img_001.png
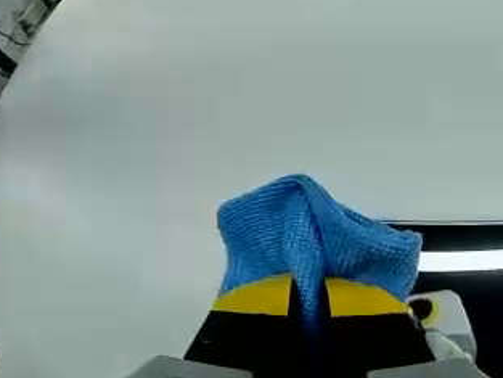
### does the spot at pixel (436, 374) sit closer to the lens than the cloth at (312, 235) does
yes

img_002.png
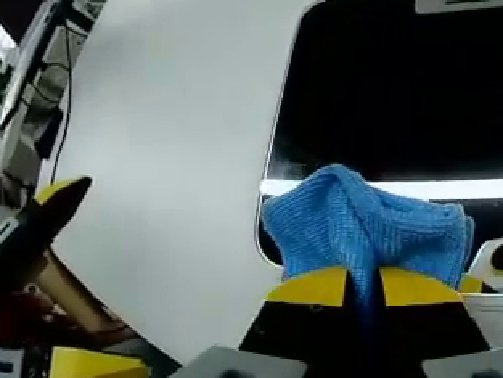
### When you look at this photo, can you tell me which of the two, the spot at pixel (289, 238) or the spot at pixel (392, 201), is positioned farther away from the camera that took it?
The spot at pixel (289, 238).

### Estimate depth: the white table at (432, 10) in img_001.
It's roughly 16.8 cm from the lens.

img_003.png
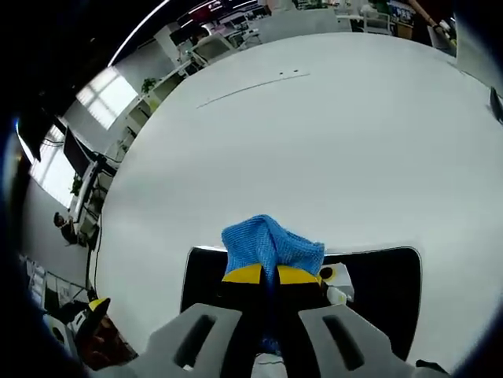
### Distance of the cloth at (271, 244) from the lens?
Close to 10.7 cm.

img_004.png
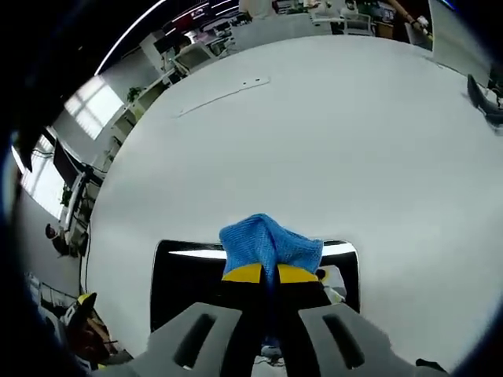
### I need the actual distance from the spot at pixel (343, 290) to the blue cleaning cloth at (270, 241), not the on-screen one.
My estimate is 6.8 cm.

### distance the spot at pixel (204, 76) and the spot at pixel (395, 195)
Somewhere around 76.0 cm.

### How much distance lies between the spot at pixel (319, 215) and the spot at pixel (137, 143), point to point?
Just about 57.1 cm.

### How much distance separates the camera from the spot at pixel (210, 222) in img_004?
17.1 cm.

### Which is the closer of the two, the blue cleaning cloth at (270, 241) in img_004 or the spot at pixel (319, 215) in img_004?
The closer one is the blue cleaning cloth at (270, 241) in img_004.

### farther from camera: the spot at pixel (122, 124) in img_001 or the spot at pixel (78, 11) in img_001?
Looks like the spot at pixel (78, 11) in img_001.

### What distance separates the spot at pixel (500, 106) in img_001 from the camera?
13.0 cm.

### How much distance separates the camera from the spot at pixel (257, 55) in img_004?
The spot at pixel (257, 55) in img_004 sits about 48.0 cm away.

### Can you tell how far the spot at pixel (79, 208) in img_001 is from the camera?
I'd estimate 24.1 cm.

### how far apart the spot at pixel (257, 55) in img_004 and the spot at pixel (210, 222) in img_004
roughly 63.7 cm

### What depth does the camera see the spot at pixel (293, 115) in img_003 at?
Somewhere near 22.4 cm.

